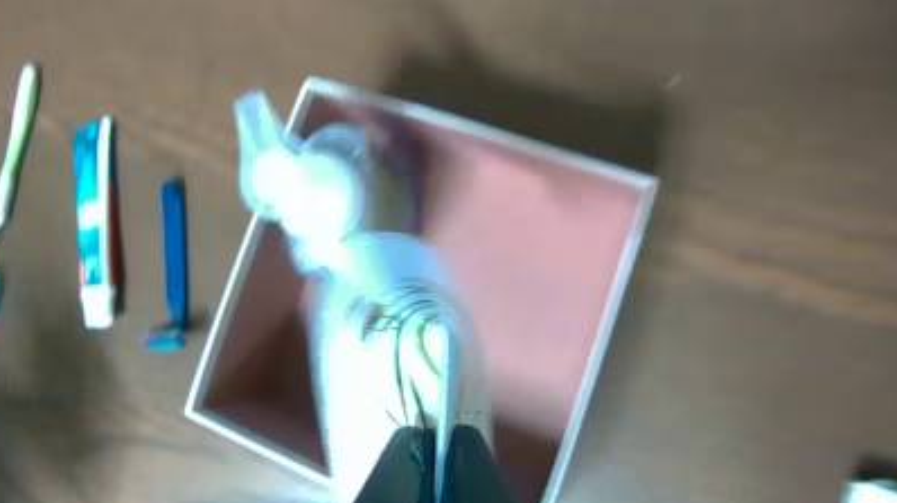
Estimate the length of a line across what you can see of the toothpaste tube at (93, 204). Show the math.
True size ≈ 14.7 cm
Endpoints: (92, 125), (97, 328)
Apparent size = sqrt((97 - 92)^2 + (328 - 125)^2) = 203 px
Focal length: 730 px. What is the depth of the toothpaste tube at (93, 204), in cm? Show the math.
Depth = focal length * true size / apparent size = 730 * 14.7 / 203 = 52.9 cm
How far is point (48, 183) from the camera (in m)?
0.535
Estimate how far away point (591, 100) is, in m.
0.450
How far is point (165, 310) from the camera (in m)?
0.498
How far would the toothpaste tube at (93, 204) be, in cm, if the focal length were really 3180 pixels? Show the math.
Depth = focal length * true size / apparent size = 3180 * 14.7 / 203 = 230.3 cm
